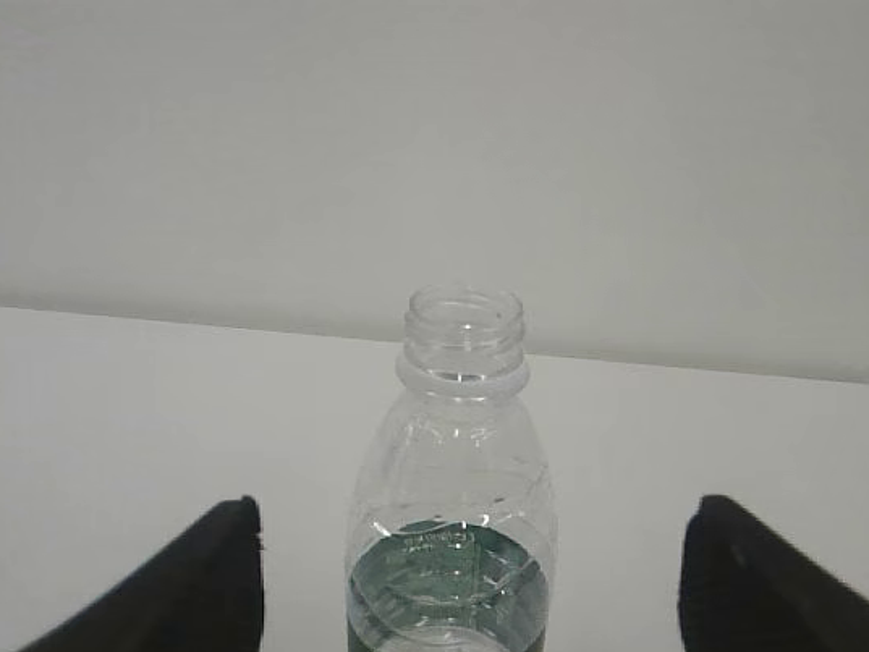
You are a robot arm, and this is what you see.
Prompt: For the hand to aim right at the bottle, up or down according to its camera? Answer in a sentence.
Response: To line up on the bottle, the camera view shows the gripper should go down.

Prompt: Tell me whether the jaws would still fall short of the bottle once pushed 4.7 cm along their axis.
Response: Yes

